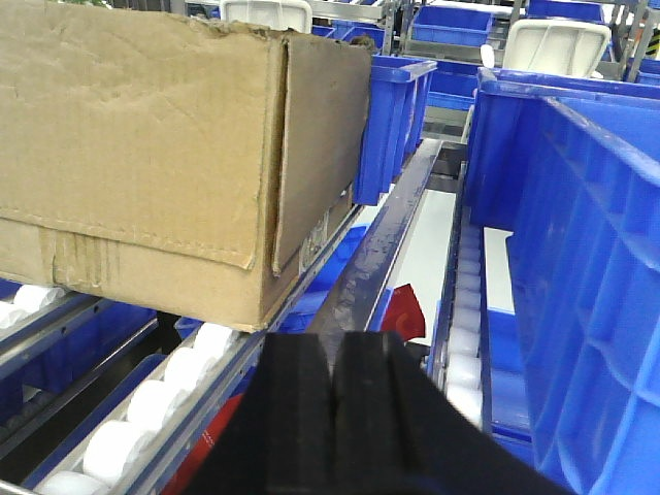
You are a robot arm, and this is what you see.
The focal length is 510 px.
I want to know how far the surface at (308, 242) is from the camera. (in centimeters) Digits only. 43.8
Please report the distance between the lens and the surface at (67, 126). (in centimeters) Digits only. 32.1
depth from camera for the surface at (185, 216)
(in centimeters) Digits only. 32.1
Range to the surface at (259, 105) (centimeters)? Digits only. 28.8
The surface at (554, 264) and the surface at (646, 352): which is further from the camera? surface at (554, 264)
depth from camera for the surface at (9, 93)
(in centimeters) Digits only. 32.3
